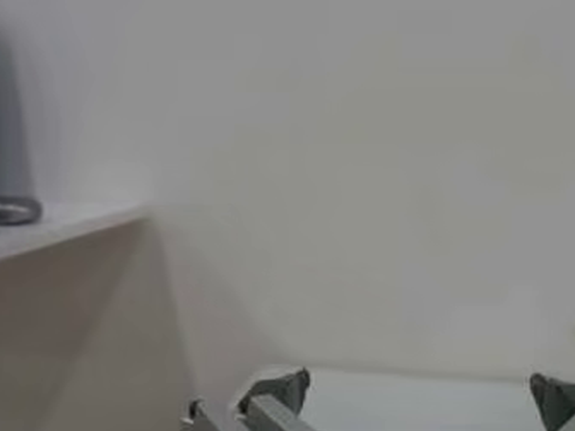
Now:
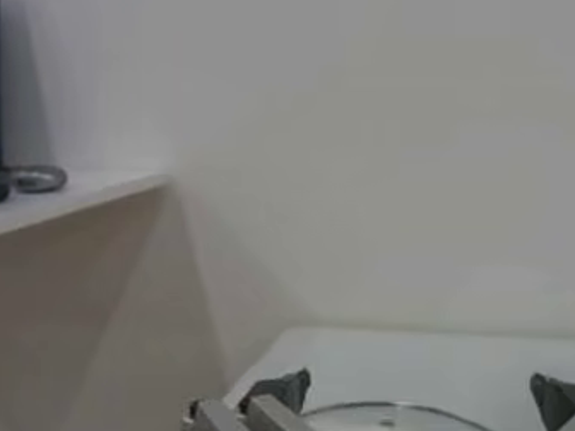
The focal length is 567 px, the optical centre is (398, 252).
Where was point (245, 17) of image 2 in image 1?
[231, 56]
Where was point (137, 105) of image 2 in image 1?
[120, 137]
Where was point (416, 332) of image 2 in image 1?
[393, 374]
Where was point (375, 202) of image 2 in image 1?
[355, 242]
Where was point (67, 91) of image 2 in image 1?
[50, 121]
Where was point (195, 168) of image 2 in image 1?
[176, 202]
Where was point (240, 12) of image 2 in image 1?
[226, 50]
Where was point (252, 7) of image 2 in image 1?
[238, 46]
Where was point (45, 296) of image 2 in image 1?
[17, 327]
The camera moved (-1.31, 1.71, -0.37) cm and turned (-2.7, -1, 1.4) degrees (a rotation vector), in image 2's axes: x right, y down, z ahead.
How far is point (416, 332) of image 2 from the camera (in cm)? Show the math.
Match in image 1: (393, 374)
Lens distortion: small
Corrected for the turn = (393, 374) rotated by (2.7, 1, -1.4) degrees = (406, 346)
Shift in y = 346 - 332 = 14 px
Pixels from centre = 346 - 252 = 94 px
Depth = (focal length × move down - pixels from centre × move ahead) / shift = (567 × 1.71 - 94 × (-0.37)) / 14 = (969.57 - (-34.78)) / 14 = 1004.35 / 14 = 71.7 cm
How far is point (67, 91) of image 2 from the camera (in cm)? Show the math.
Match in image 1: (50, 121)
Lens distortion: small
Corrected for the turn = (50, 121) rotated by (2.7, 1, -1.4) degrees = (56, 103)
Shift in y = 103 - 91 = 12 px
Pixels from centre = 103 - 252 = -149 px
Depth = (focal length × move down - pixels from centre × move ahead) / shift = (567 × 1.71 - (-149) × (-0.37)) / 12 = (969.57 - 55.13) / 12 = 914.44 / 12 = 76.2 cm
